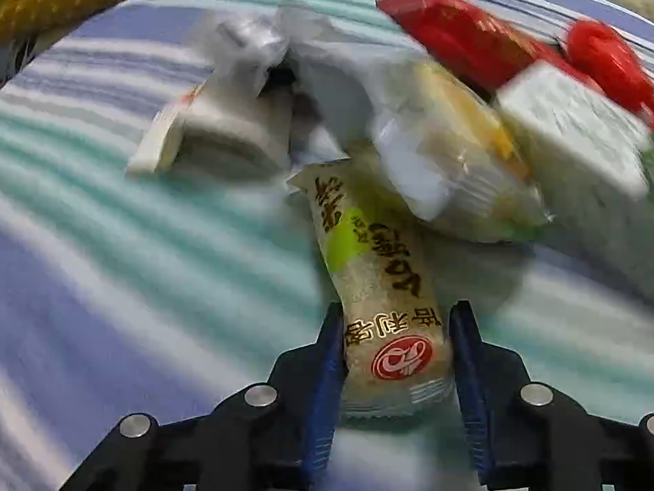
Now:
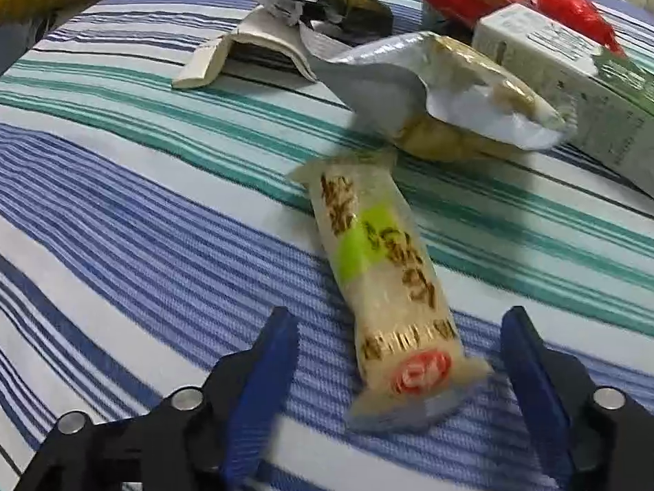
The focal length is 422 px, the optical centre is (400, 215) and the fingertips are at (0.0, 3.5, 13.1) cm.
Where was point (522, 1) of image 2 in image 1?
[550, 57]
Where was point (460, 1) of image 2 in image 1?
[474, 58]
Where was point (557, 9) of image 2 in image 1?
[594, 65]
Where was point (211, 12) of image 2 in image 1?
[180, 56]
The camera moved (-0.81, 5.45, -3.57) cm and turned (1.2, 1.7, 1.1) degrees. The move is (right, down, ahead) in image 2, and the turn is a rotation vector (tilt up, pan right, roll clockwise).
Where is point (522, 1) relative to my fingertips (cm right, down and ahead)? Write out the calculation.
Same point in image 1: (550, 57)
Lens distortion: too large to triangulate
Depth ≈ 22.1 cm
Right of the camera ≈ 7.3 cm
Down from the camera ≈ -12.8 cm
Offset = (right, down, depth) - fingertips = (7.3, -12.8, 22.1) - (0.0, 3.5, 13.1) = (7.3, -16.3, 9.0) cm
Between the fingers? no
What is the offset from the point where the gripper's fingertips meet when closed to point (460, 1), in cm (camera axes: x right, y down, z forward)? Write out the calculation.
Same point in image 1: (474, 58)
Lens distortion: too large to triangulate
Depth ≈ 22.2 cm
Right of the camera ≈ 3.5 cm
Down from the camera ≈ -12.5 cm
Offset = (right, down, depth) - fingertips = (3.5, -12.5, 22.2) - (0.0, 3.5, 13.1) = (3.5, -16.0, 9.1) cm
Between the fingers? no
